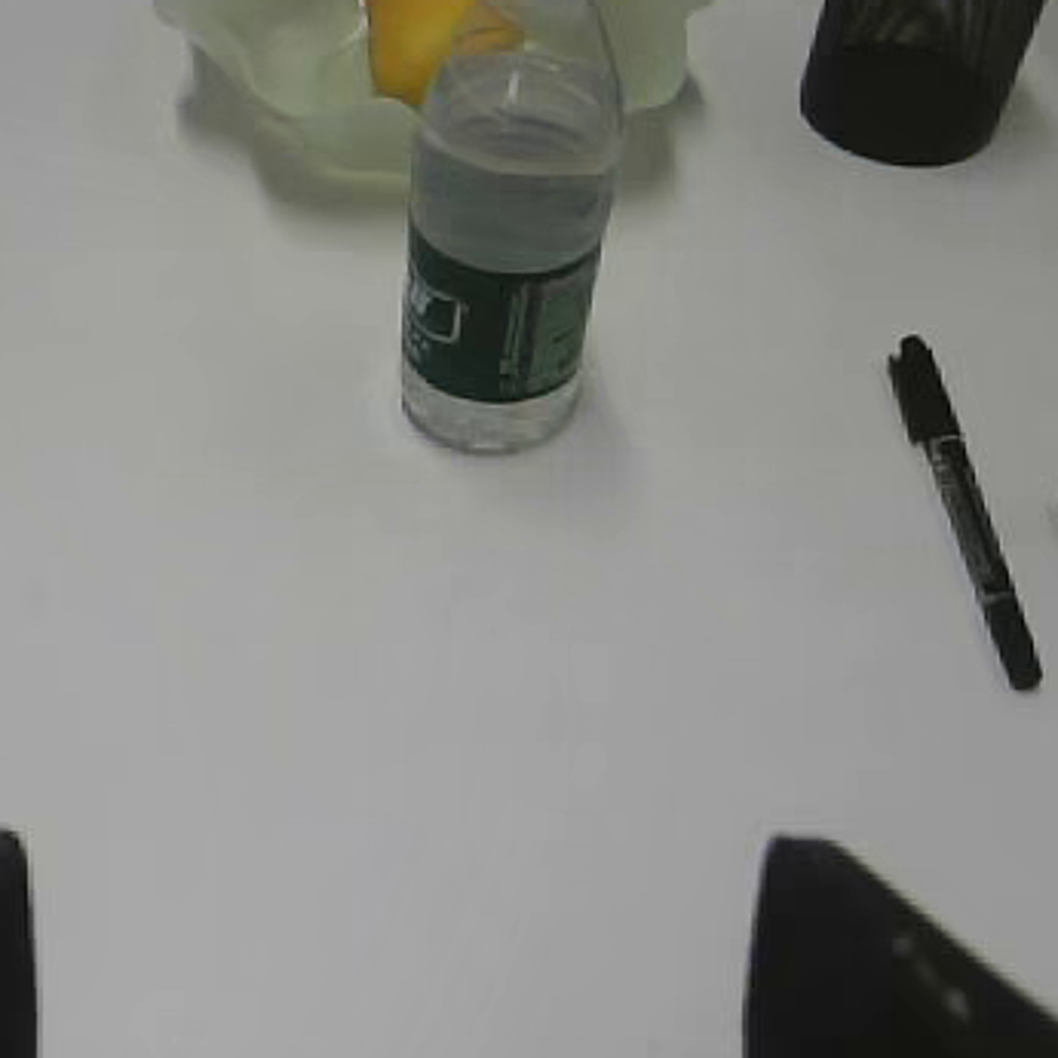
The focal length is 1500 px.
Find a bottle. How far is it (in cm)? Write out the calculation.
Location: (519, 136)
Opposite edges: (415, 144), (615, 179)
Apparent size = sqrt((615 - 415)^2 + (179 - 144)^2) = 203 px
True size ≈ 5.6 cm
Distance from the camera = focal length * true size / apparent size = 1500 * 5.6 / 203 = 41.4 cm
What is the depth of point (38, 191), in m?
0.575
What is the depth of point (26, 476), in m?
0.479
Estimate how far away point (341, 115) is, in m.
0.535
